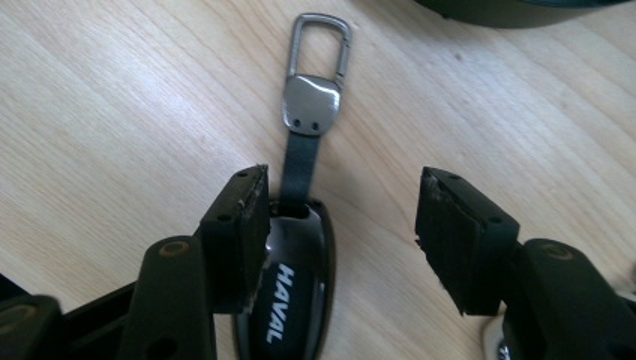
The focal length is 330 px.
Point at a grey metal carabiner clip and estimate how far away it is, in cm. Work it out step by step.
Position in the image: (312, 92)
Edges: (288, 71), (342, 78)
Span in pixels = √((342 - 288)² + (78 - 71)²) = 54 px
True span ≈ 2.0 cm
Distance from the camera = focal length × true span / span in pixels = 330 × 2.0 / 54 = 12.2 cm
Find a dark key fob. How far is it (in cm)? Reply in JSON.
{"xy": [279, 333], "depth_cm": 13.2}
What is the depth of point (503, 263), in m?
0.070
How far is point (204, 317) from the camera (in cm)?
5.1
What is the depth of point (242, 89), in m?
0.124
